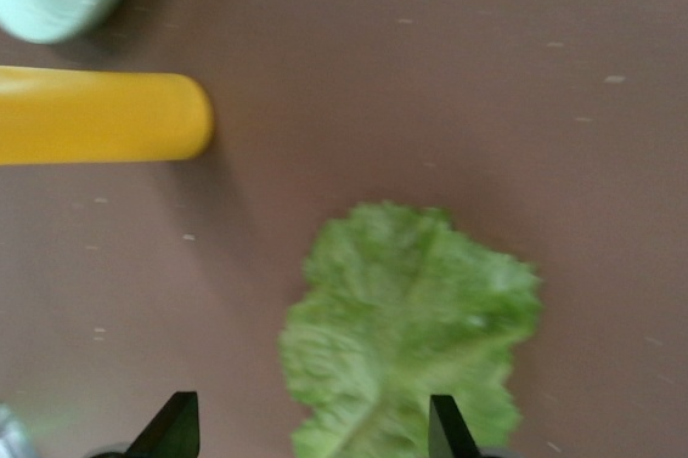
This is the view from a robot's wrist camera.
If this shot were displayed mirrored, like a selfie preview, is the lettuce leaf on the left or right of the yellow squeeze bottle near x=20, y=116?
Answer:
left
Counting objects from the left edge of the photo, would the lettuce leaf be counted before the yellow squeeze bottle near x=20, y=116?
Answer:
no
